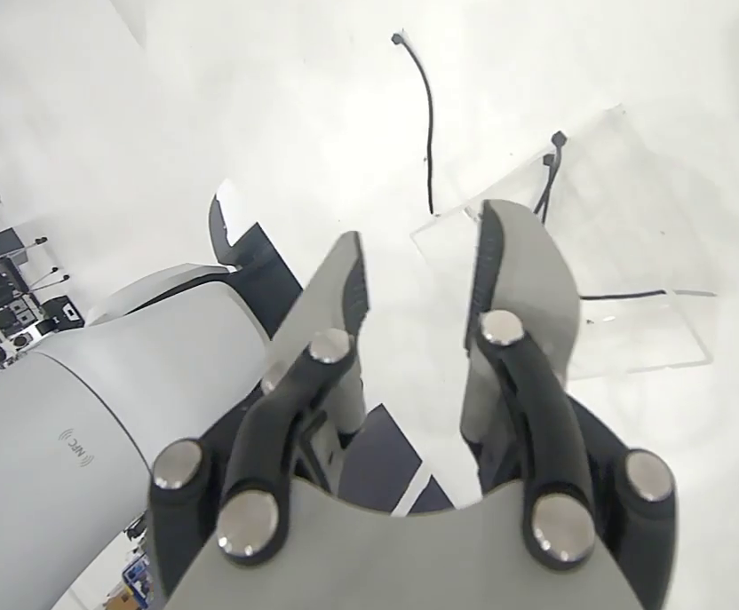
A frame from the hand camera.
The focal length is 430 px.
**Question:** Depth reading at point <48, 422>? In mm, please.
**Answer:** 425mm

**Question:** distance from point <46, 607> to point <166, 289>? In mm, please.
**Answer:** 332mm

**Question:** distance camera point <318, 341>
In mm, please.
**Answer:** 92mm

